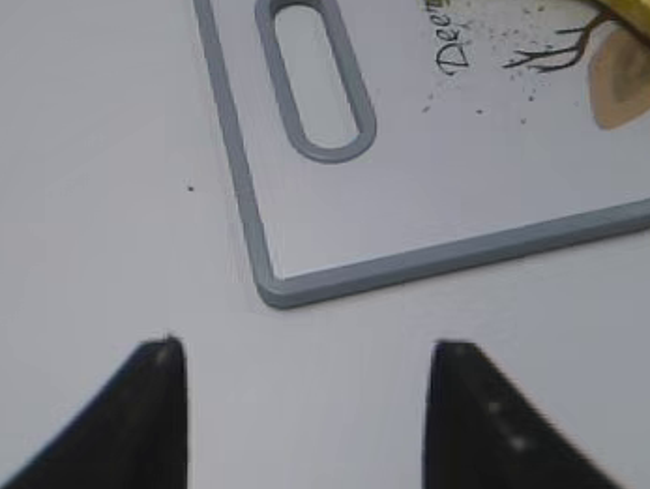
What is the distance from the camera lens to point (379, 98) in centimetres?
40.7

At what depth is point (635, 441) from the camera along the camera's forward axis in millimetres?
335

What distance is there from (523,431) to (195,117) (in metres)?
0.334

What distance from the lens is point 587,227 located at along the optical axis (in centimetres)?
36.7

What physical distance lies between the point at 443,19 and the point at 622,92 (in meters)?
0.087

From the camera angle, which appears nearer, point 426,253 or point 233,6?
point 426,253

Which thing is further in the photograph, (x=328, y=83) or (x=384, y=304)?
(x=328, y=83)

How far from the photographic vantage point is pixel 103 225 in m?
0.387

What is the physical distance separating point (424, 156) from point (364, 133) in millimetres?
28

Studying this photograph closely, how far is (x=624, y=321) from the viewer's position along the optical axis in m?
0.357

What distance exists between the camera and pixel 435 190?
1.252 ft

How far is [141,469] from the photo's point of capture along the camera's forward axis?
3.63 inches

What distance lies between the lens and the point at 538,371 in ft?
1.144

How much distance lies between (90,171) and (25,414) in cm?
10.9

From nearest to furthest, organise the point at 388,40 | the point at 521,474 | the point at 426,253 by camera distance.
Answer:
the point at 521,474
the point at 426,253
the point at 388,40

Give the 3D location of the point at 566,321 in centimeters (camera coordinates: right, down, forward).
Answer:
(9.1, 2.9, 35.8)

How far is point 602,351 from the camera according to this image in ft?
1.152

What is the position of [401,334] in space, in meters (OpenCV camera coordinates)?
(0.029, 0.034, 0.358)

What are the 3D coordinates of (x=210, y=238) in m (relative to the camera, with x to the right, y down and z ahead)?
(-0.047, -0.002, 0.381)

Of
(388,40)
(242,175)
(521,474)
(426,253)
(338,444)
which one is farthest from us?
(388,40)

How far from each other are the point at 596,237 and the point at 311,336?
120mm

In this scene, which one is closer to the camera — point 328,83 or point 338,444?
point 338,444

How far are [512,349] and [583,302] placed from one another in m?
0.034
